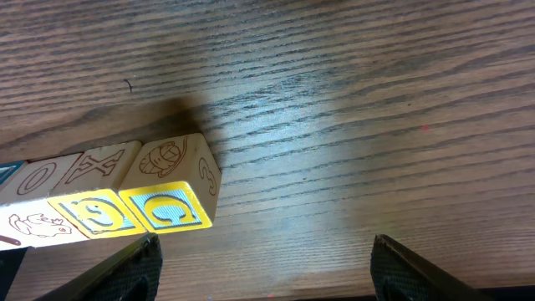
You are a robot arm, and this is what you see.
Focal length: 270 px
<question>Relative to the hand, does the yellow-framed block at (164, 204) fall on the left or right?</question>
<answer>Going by the photo, left.</answer>
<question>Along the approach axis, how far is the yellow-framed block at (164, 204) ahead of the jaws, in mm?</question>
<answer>Approx. 16 mm.</answer>
